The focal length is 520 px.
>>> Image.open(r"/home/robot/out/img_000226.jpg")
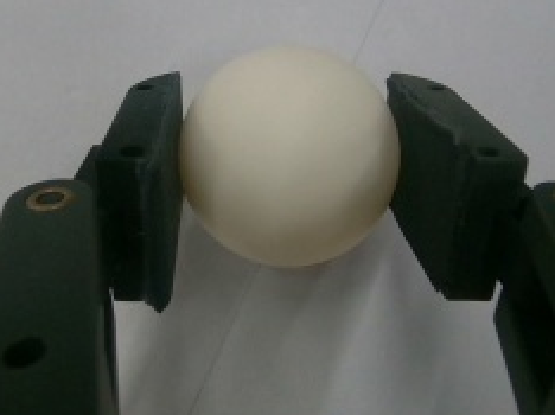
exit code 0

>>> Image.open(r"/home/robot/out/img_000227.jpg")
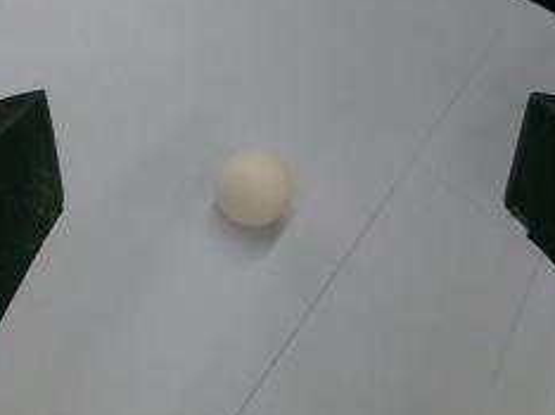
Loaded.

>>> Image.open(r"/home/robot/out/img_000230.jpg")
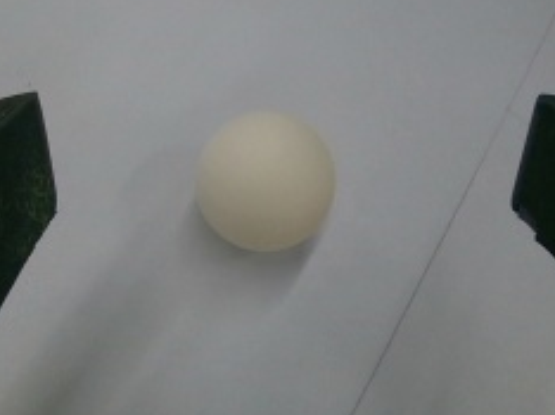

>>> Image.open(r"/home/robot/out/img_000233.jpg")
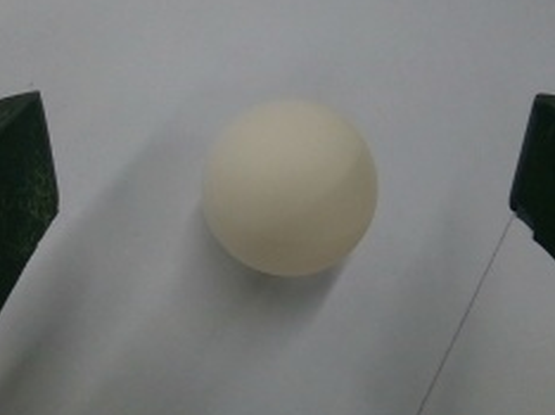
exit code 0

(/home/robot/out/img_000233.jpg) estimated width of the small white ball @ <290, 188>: 3.7 cm.
